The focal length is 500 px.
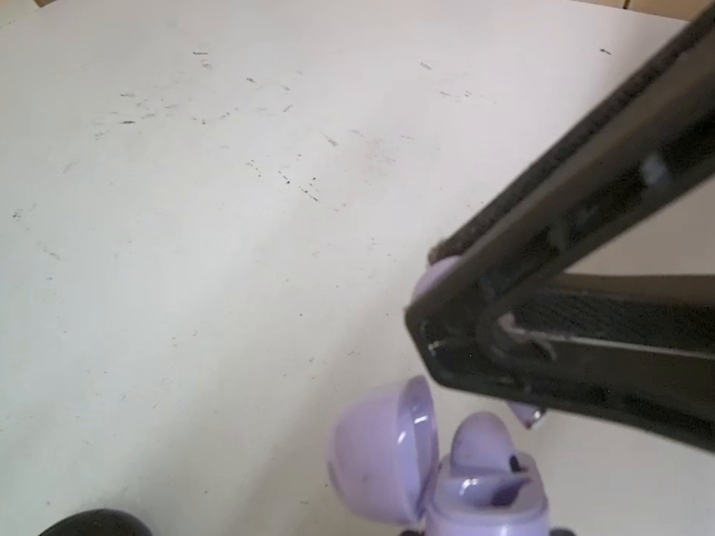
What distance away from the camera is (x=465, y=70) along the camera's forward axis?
41.5 centimetres

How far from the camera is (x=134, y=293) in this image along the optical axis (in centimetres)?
31.4

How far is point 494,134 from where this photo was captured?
0.355m

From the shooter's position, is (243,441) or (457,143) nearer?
(243,441)

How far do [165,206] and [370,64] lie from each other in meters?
0.198

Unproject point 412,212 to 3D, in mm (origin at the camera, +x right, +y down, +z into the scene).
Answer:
(37, -33, 318)

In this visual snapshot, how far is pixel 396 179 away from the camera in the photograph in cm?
34.0

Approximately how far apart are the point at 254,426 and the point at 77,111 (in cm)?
31.0

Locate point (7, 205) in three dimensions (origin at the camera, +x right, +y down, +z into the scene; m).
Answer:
(-0.209, -0.037, 0.384)

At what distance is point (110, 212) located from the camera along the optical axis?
36.4 centimetres

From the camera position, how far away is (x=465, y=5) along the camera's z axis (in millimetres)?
493

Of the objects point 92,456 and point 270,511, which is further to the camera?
point 92,456

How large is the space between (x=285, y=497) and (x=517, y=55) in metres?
0.370

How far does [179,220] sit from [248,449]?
6.27 inches

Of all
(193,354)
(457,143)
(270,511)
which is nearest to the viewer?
(270,511)

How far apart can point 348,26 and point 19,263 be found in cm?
31.0

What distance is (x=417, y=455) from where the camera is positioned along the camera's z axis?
8.2 centimetres

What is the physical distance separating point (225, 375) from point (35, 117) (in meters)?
0.292

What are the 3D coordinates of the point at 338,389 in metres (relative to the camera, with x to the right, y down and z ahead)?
(-0.006, 0.054, 0.250)

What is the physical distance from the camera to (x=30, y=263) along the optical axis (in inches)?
13.53

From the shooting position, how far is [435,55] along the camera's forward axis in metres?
0.438

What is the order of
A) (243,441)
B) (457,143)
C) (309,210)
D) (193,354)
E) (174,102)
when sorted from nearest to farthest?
(243,441) → (193,354) → (309,210) → (457,143) → (174,102)

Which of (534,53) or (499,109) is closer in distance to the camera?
(499,109)
